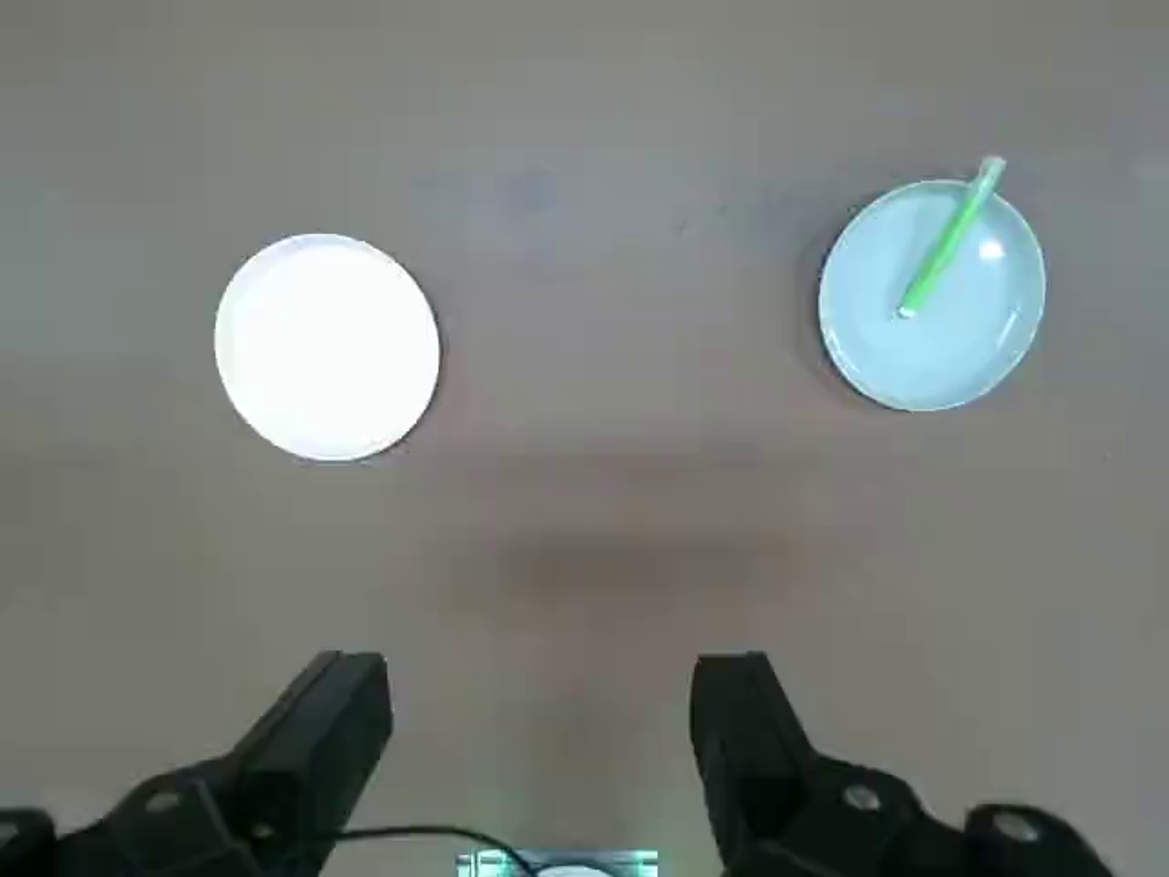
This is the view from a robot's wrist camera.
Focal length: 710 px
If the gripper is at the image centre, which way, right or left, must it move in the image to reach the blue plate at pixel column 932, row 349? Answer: Right.
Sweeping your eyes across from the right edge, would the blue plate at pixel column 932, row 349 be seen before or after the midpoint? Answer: Before.
